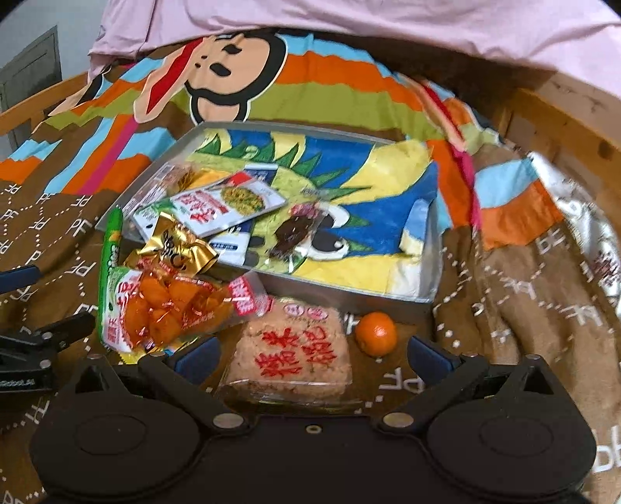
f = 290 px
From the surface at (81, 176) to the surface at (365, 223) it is 43 cm.
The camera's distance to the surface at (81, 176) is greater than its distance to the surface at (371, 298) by 12 cm.
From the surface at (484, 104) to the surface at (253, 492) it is 77 cm.
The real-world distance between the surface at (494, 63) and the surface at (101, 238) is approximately 82 cm.
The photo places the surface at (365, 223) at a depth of 30 cm.
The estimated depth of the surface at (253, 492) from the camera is 4 cm.
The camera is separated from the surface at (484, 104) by 52 cm.
